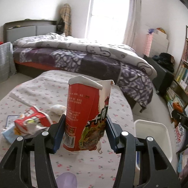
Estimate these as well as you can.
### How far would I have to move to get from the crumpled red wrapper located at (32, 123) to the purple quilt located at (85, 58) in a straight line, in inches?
About 21.1 inches, straight-line.

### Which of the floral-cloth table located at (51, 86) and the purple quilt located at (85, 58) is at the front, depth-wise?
That would be the floral-cloth table.

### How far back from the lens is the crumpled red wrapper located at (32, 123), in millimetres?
171 millimetres from the camera.

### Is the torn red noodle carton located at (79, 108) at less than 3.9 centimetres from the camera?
No

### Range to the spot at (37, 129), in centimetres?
18.3 centimetres or so.

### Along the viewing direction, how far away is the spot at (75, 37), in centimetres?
About 233.8 centimetres from the camera.

